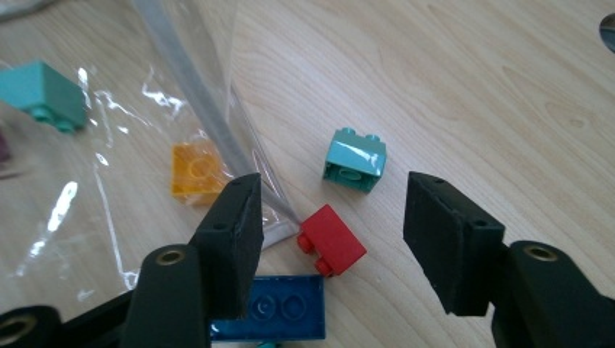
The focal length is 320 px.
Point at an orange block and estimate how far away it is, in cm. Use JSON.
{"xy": [199, 179], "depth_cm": 17.3}
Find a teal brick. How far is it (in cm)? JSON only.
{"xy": [39, 92], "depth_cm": 17.7}
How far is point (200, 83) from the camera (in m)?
0.081
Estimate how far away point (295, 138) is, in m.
0.210
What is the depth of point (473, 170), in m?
0.205
